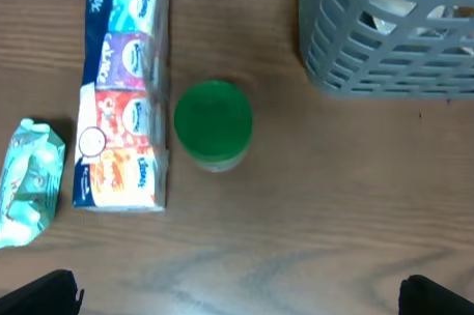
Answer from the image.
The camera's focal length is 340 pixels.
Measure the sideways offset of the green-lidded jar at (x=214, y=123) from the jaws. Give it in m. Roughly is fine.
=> 0.02 m left
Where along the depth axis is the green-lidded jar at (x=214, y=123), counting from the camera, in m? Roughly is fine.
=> ~0.28 m
